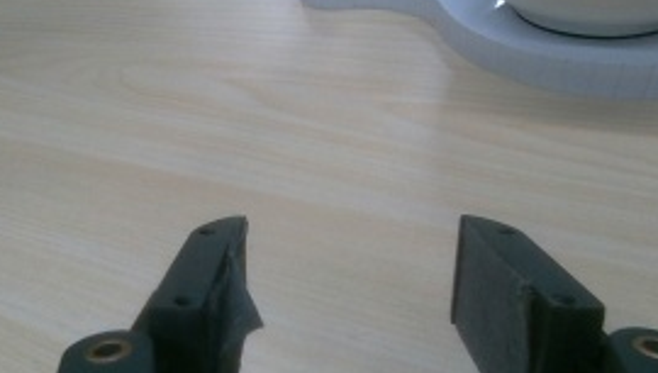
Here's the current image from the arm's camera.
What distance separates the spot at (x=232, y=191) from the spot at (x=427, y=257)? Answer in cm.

approx. 8.1 cm

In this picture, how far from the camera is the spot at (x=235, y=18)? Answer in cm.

approx. 32.5 cm

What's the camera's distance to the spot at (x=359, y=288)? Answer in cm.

approx. 16.5 cm

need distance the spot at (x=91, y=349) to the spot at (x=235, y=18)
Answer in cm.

approx. 28.9 cm

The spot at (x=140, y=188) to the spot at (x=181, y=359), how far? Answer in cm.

approx. 15.9 cm

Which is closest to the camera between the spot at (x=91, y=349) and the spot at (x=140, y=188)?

the spot at (x=91, y=349)

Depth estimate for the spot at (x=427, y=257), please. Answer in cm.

approx. 17.1 cm

